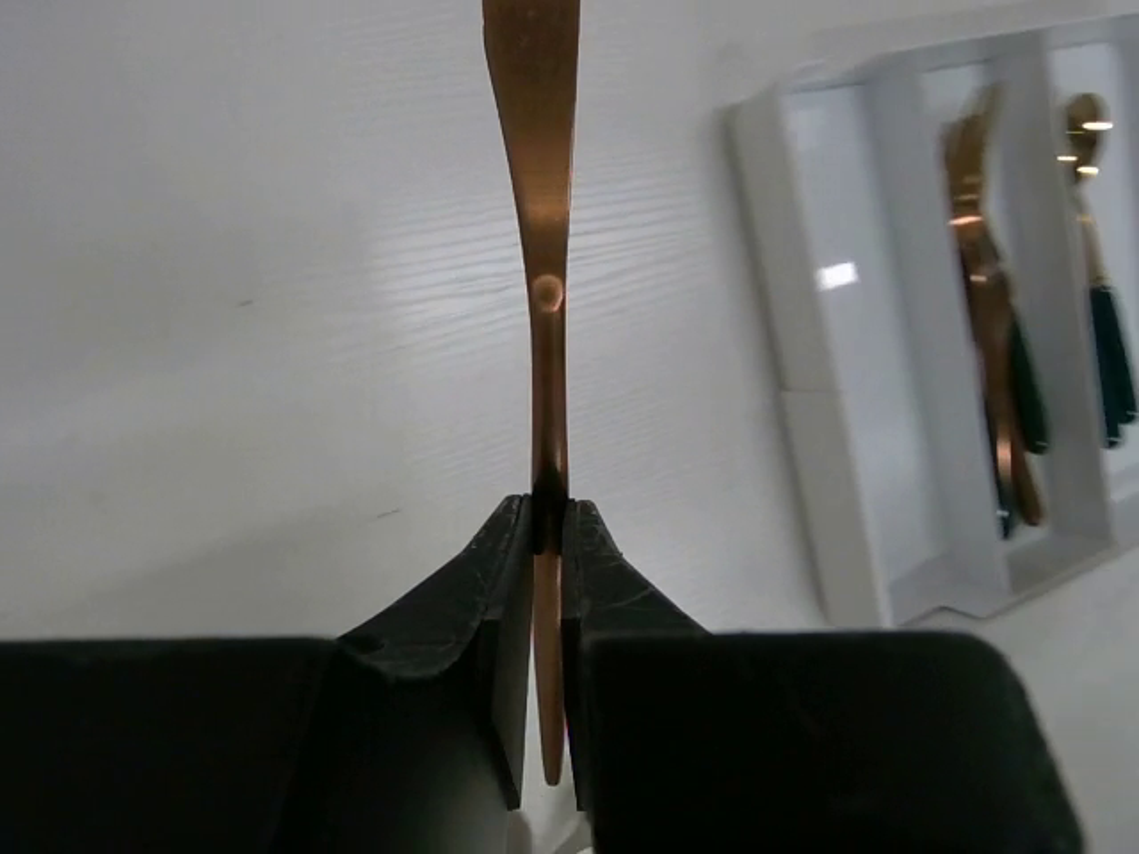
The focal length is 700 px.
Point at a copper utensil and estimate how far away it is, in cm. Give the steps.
Position in the image: (967, 141)
Edge pixels: (971, 110), (1010, 495)
Apparent size = sqrt((1010 - 971)**2 + (495 - 110)**2) = 387 px
True size ~ 19.9 cm
Distance = focal length * true size / apparent size = 700 * 19.9 / 387 = 36.0 cm
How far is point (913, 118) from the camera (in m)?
0.324
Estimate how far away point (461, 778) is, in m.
0.060
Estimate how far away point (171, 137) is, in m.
0.237
